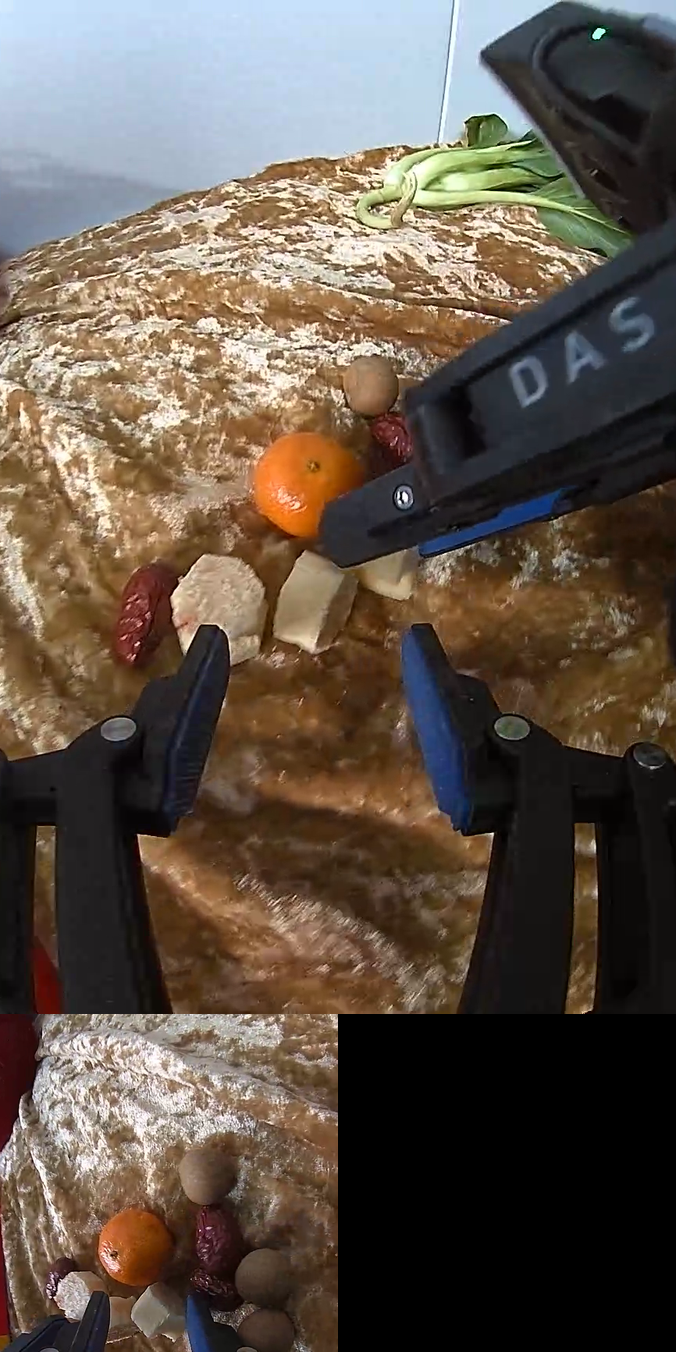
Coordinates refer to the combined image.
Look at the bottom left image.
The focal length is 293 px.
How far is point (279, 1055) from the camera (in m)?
0.095
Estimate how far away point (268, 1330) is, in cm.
8.6
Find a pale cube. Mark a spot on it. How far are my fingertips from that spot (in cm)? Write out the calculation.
Where the fingertips would meet: pixel (149, 1304), depth ≈ 12.9 cm
Pale cube: pixel (158, 1316), depth ≈ 11.7 cm
Forward = object depth − fingertip depth = 11.7 − 12.9 = -1.2 cm
Right of the fingertips ≈ 0.4 cm
Down from the fingertips ≈ 0.2 cm
Straight-line distance = √(forward² + right² + down²) = √((-1.2)² + 0.4² + 0.2²) = 1.3 cm
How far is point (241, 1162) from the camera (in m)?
0.111
